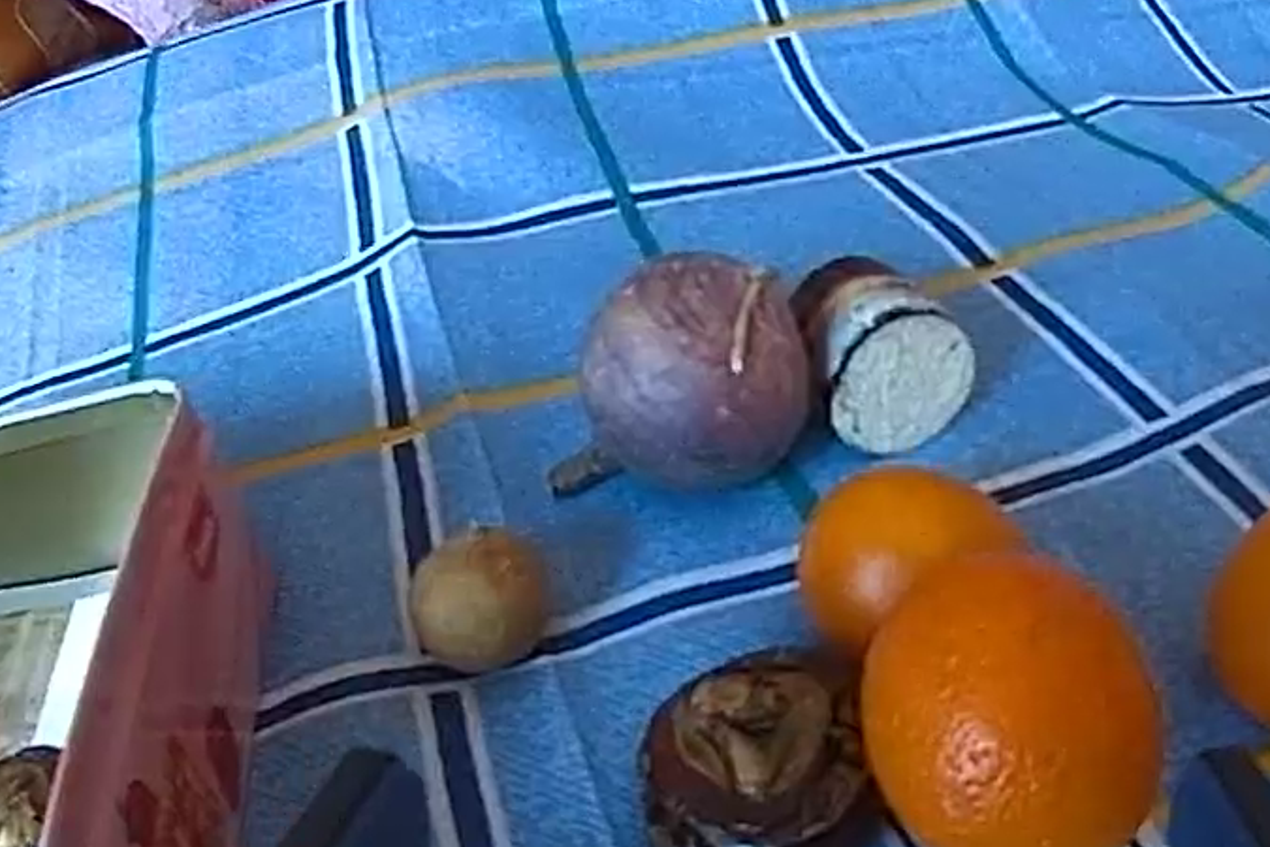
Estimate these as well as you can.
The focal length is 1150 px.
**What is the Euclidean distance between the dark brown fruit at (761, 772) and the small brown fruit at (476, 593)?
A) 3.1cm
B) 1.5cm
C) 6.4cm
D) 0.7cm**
C

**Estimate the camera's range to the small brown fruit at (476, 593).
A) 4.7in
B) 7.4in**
B

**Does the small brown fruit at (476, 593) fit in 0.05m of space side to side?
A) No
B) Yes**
B

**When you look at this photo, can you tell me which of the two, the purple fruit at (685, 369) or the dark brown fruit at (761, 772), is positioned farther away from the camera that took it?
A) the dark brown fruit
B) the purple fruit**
B

